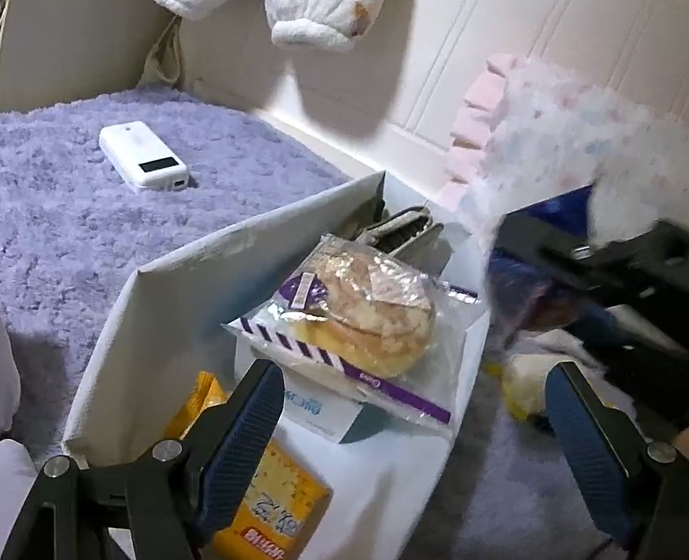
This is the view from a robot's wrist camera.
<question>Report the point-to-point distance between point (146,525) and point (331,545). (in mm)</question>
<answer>167 mm or so.</answer>
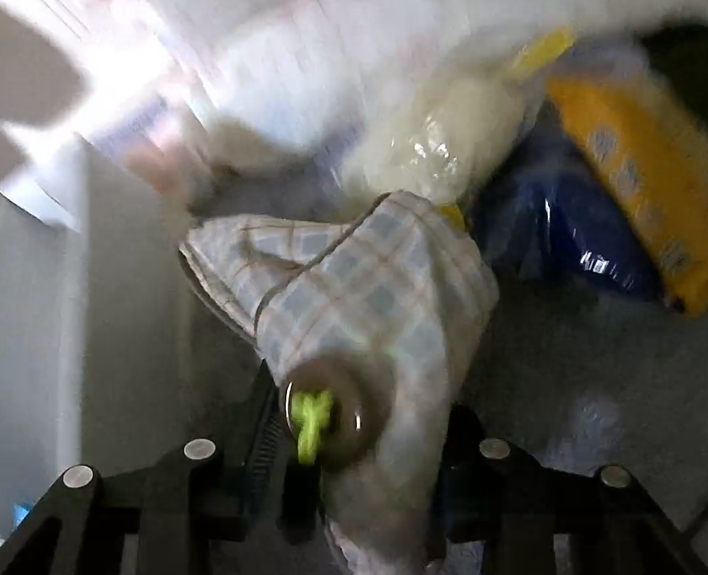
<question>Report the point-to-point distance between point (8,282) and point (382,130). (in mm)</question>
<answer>237 mm or so.</answer>
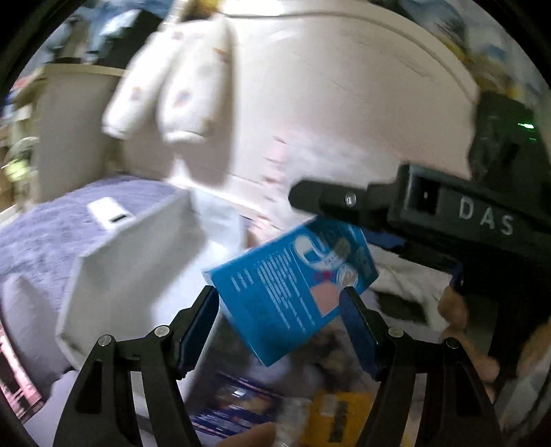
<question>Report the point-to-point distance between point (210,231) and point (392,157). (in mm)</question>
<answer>468 mm or so.</answer>
